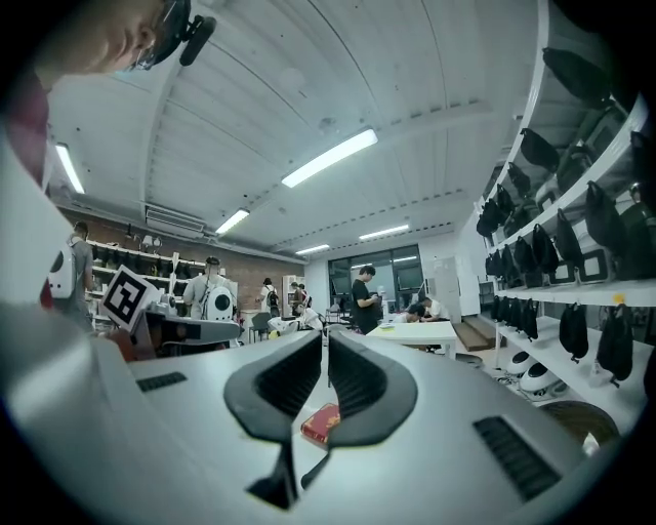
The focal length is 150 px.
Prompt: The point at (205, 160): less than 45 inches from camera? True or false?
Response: False.

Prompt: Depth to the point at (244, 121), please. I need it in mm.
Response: 1223 millimetres.

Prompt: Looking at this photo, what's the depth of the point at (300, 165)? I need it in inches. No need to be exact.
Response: 62 inches.

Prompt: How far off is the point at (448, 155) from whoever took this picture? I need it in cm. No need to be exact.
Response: 166 centimetres.

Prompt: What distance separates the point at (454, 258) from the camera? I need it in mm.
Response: 3522 millimetres.

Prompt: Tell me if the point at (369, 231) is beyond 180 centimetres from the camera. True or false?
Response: True.

